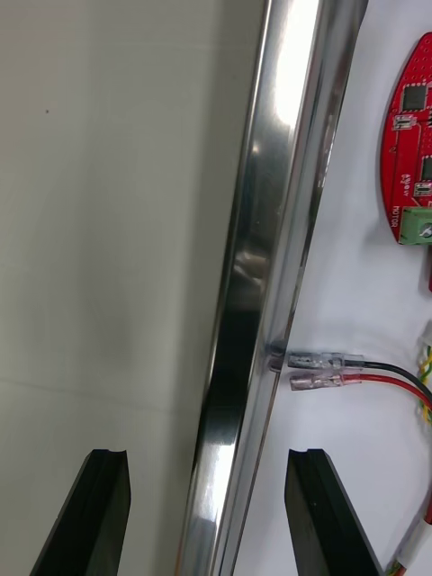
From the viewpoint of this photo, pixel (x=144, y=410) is 13 cm away.
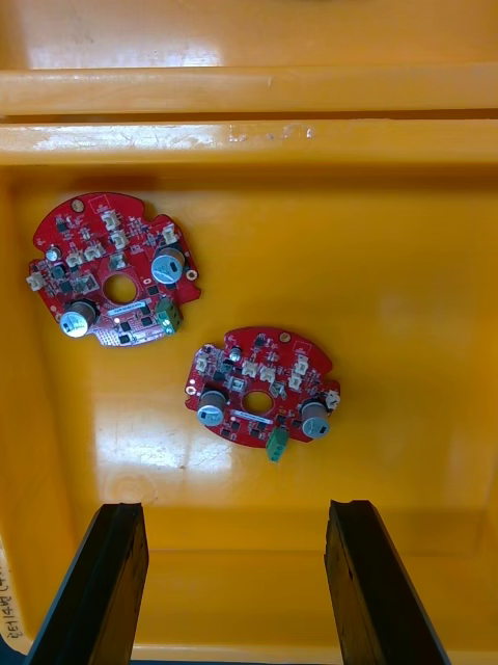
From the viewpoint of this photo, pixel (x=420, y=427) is 27 cm away.
